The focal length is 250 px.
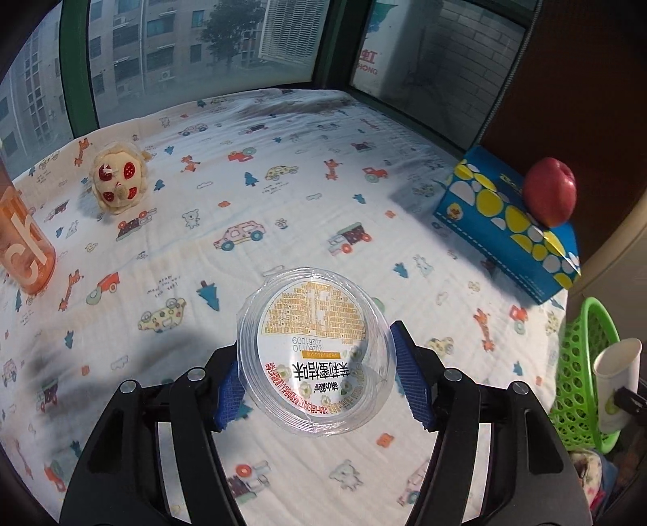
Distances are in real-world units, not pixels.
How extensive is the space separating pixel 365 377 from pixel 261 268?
0.513 ft

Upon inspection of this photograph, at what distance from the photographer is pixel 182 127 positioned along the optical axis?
354mm

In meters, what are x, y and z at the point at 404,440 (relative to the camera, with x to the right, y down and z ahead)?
(0.063, 0.143, 0.154)

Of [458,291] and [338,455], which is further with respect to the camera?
[458,291]

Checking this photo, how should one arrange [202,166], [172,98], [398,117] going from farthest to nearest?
[398,117] > [172,98] > [202,166]

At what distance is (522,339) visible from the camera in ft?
0.719

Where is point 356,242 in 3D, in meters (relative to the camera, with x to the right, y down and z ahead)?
(0.033, -0.020, 0.265)

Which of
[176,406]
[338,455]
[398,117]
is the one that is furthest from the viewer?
[398,117]

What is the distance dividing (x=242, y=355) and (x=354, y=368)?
46 mm

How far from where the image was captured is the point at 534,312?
24.6 centimetres

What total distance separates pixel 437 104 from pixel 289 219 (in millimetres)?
1020

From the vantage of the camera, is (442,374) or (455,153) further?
(455,153)

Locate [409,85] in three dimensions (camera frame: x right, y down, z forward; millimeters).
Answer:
(331, -693, 763)

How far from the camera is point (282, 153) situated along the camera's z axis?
1.130 ft

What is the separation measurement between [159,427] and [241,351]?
0.447 ft

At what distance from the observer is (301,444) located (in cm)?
14.4

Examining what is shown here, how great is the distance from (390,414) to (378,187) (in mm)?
280

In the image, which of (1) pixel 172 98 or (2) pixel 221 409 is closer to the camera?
(2) pixel 221 409

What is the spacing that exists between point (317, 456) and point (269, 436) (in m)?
0.038

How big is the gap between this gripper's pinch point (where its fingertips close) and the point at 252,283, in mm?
108

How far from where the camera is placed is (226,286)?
0.208m

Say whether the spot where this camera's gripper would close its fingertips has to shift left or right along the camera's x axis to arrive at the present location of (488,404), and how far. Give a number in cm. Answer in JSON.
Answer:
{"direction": "right", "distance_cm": 5.3}

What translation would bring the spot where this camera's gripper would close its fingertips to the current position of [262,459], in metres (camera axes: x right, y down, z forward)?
(-0.045, 0.106, 0.001)

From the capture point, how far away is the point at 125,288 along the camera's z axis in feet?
0.591

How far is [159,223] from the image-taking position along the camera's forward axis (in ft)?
0.757

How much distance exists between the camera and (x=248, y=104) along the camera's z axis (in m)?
0.414

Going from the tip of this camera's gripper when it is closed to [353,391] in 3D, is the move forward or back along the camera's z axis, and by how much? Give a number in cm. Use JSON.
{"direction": "back", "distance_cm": 3.9}
